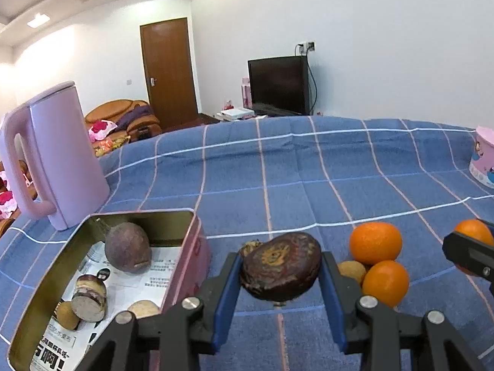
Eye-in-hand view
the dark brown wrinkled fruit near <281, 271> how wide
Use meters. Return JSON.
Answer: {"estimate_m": 0.040}
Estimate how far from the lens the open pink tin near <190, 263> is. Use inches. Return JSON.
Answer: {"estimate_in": 6.2}
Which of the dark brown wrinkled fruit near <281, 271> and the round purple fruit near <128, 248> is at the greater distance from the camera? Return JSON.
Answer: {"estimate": "round purple fruit"}
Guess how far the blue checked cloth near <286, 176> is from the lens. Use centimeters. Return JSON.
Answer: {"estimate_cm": 32.7}
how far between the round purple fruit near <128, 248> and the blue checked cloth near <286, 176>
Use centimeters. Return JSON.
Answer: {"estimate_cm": 22.5}
